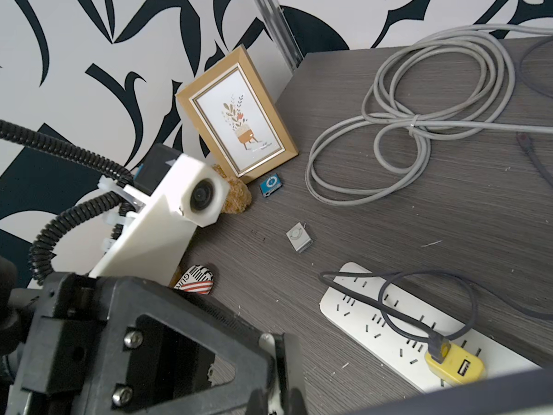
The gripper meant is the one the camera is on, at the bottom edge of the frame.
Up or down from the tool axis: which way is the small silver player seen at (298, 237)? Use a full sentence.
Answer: In the gripper frame, the vertical direction toward the small silver player seen at (298, 237) is down.
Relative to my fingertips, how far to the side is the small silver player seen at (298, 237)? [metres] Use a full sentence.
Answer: The left/right displacement of the small silver player seen at (298, 237) relative to the tool tip is 0.026 metres to the right.
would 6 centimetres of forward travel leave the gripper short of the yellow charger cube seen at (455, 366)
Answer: yes
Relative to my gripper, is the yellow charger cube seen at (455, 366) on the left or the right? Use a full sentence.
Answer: The lateral correction needed for the yellow charger cube seen at (455, 366) is to the right.
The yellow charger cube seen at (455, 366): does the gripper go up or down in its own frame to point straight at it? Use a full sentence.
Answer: In the gripper frame, pointing straight at the yellow charger cube seen at (455, 366) requires the gripper to move down.
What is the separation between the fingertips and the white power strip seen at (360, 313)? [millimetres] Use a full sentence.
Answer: The straight-line distance between the gripper tips and the white power strip seen at (360, 313) is 280 millimetres.
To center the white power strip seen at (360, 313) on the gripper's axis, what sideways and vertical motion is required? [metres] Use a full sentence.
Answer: The in-plane displacement from the gripper axis to the white power strip seen at (360, 313) amounts to 0.092 metres to the right and 0.154 metres down.
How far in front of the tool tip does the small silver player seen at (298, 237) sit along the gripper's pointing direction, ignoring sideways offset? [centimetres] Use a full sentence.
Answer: In the pointing direction, the distance still to close between the jaws and the small silver player seen at (298, 237) is 36.0 centimetres.
